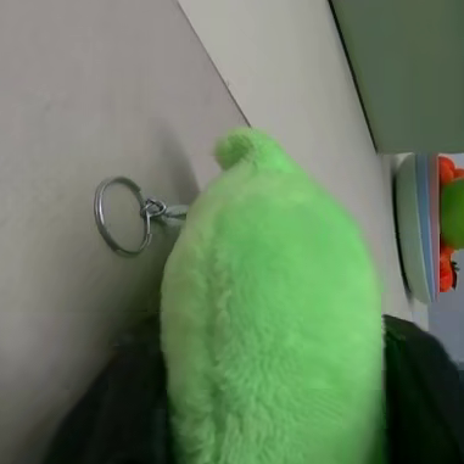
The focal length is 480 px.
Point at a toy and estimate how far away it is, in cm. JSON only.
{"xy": [272, 319], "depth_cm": 6.8}
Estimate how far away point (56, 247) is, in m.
0.08
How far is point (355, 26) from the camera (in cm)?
29.8
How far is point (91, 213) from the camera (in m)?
0.09
